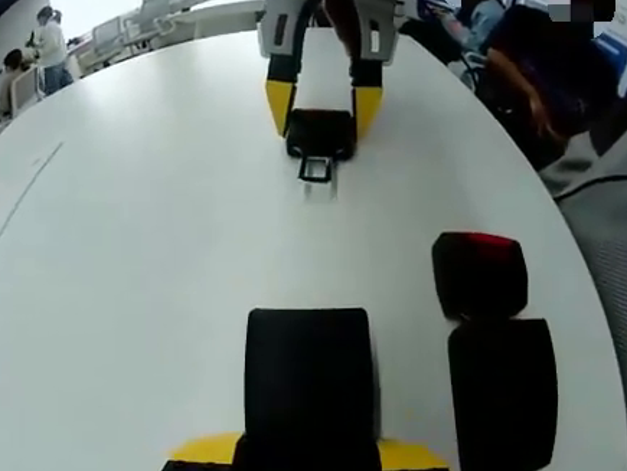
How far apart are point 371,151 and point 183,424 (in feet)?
0.753

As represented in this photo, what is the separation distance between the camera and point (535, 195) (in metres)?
0.229

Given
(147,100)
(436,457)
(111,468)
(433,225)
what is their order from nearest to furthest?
(436,457)
(111,468)
(433,225)
(147,100)

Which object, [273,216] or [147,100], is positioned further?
[147,100]

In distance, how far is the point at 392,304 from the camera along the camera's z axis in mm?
158

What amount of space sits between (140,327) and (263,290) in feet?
0.242

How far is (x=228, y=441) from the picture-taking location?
0.277ft

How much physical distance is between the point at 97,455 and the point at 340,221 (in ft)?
0.658

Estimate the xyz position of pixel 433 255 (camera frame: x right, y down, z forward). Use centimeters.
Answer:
(6.7, 1.0, 16.4)

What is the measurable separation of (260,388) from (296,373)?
15 millimetres

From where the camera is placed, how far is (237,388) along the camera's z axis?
12.8 cm

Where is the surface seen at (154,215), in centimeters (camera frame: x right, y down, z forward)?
(-11.2, -1.8, 19.9)

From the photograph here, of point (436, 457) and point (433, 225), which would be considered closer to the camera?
point (436, 457)

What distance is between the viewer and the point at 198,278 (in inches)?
6.53

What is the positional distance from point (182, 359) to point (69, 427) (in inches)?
3.39

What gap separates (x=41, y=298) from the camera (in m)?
0.155

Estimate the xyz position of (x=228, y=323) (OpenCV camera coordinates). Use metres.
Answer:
(-0.044, 0.045, 0.150)

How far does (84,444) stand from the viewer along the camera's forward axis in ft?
0.329

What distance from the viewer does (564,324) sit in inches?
5.92

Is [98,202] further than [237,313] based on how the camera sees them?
Yes

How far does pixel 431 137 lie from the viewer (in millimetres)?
265

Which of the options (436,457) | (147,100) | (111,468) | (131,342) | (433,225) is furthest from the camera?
(147,100)

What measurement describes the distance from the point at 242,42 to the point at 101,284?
51.0cm
